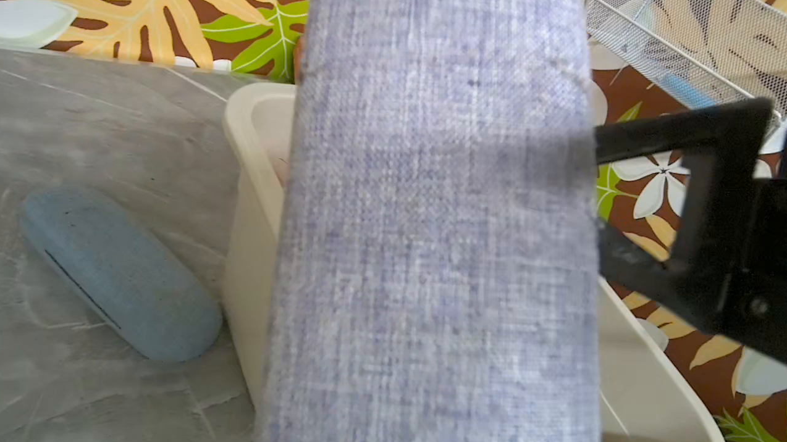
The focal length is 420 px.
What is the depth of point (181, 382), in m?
0.294
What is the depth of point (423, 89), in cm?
7.5
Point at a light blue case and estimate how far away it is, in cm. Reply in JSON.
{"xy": [120, 269], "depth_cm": 28.8}
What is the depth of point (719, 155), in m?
0.122
